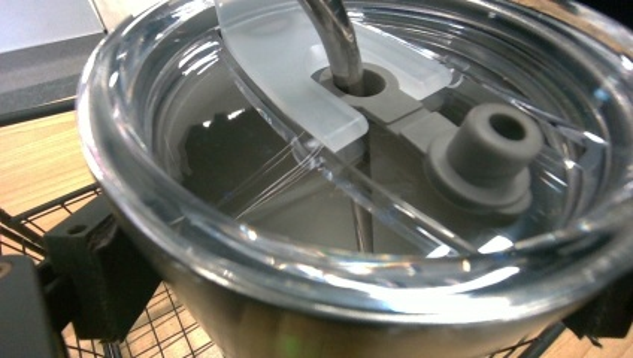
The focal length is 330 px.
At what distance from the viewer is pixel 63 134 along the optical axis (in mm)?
261

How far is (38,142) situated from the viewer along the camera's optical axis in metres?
0.255

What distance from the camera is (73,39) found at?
1.364m

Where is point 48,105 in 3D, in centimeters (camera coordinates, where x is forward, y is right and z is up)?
(28.0, -23.4, 6.5)

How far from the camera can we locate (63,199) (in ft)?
0.433

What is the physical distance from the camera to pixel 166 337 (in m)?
0.174

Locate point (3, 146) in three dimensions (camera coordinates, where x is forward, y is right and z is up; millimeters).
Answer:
(251, -244, 25)

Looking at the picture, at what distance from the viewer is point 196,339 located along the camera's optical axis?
17.3 cm

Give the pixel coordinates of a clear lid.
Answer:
(247, 185)

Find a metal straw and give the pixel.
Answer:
(336, 36)

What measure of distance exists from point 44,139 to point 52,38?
145.3 cm

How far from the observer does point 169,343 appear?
0.172 meters

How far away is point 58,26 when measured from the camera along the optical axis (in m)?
1.291

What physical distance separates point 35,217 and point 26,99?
4.692 ft

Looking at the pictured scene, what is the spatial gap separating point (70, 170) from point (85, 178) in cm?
1.5

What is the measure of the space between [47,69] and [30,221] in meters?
1.548
